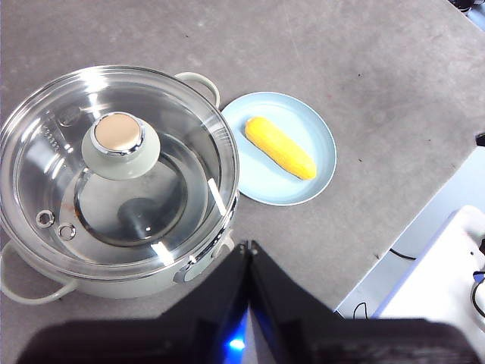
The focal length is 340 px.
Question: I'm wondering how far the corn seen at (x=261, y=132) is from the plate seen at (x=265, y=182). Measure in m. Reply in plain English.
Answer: Around 0.077 m.

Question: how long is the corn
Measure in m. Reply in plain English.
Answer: Somewhere around 0.134 m.

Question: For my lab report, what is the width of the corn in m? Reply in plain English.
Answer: Looks like 0.041 m.

